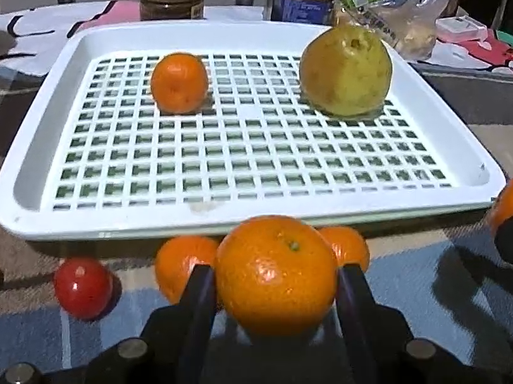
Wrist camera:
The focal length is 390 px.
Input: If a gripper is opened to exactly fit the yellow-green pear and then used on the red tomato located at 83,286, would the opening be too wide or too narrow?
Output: too wide
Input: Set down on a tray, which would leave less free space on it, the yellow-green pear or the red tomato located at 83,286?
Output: the yellow-green pear
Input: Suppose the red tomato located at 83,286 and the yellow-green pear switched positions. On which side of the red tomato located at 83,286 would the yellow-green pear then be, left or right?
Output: left
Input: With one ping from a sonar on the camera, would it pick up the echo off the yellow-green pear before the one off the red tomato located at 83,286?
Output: no
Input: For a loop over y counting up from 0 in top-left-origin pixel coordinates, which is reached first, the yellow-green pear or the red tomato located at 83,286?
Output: the yellow-green pear
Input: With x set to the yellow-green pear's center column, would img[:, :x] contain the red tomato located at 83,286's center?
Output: yes
